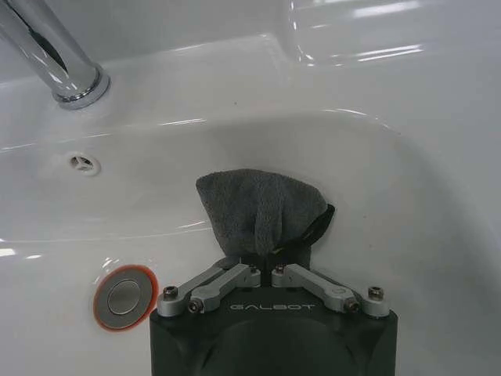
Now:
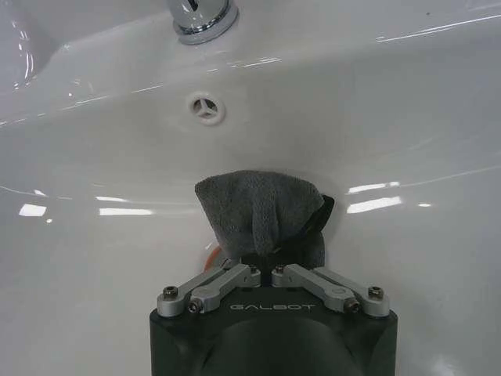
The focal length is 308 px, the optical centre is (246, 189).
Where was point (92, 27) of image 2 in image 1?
out of view
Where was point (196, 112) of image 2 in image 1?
[74, 166]
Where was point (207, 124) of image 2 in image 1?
[85, 175]
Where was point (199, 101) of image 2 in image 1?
[75, 158]
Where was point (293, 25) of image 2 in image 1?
[153, 99]
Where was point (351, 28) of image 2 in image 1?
[194, 107]
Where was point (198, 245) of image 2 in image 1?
[86, 280]
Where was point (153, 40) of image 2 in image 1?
[35, 98]
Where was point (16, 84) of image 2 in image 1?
out of view
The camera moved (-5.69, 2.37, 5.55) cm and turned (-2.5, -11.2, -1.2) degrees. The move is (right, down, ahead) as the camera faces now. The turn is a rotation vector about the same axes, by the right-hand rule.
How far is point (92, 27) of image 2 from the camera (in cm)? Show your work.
Match in image 1: out of view, so can't triangulate
Depth ≈ 27.4 cm
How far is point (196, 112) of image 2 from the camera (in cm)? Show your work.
Match in image 1: (74, 166)
Lens distortion: small
Corrected for the turn = (74, 166) rotated by (2.5, 11.2, 1.2) degrees = (146, 152)
Parallax in x = 146 − 196 = -50 px
Pixels from centre = 146 − 246 = -100 px
Depth = (focal length × move right − pixels from centre × move ahead) ÷ parallax = (308 × (-5.69) − (-100) × 5.55) ÷ (-50) = (-1752.52 − (-555)) ÷ (-50) = -1197.52 ÷ (-50) = 24.0 cm
